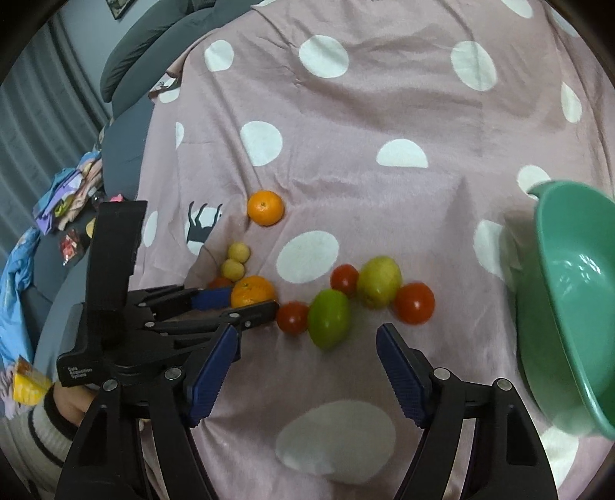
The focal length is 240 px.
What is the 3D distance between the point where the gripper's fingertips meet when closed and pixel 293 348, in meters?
0.066

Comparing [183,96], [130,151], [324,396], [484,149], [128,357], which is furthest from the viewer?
[130,151]

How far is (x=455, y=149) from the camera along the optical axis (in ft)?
0.802

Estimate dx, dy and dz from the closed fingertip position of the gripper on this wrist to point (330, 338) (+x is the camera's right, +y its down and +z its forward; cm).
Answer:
(1.6, 1.8, 3.6)

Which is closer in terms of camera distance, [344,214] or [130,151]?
[344,214]

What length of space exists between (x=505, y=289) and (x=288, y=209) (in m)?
0.266

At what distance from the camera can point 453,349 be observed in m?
0.130

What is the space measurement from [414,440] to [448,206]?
0.207 meters

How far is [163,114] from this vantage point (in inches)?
14.30

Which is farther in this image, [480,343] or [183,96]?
[183,96]

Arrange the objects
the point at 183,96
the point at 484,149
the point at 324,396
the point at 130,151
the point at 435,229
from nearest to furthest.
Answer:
the point at 324,396 → the point at 435,229 → the point at 484,149 → the point at 183,96 → the point at 130,151

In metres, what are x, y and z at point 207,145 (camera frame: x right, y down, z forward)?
(-0.154, -0.183, 0.313)

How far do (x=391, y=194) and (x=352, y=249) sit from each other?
0.262 feet

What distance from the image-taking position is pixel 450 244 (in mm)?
179

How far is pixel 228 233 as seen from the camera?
11.06 inches

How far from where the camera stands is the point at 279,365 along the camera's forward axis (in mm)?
179

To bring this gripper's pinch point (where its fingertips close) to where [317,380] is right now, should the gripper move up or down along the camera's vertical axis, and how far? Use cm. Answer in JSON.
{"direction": "down", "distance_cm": 5.0}

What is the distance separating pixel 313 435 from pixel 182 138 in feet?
1.393

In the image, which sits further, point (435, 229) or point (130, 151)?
point (130, 151)

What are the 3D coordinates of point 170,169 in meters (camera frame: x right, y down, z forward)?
(-0.256, -0.176, 0.367)

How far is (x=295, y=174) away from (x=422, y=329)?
0.781 feet

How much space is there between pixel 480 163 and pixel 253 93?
342 millimetres

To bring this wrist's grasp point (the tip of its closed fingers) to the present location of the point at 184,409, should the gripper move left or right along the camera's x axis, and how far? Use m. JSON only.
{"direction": "left", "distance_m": 0.038}

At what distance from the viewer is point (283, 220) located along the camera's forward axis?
302 mm

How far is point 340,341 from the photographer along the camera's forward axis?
0.578 ft

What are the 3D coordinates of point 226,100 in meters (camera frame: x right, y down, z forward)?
(-0.126, -0.255, 0.292)

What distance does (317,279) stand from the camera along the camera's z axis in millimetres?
227
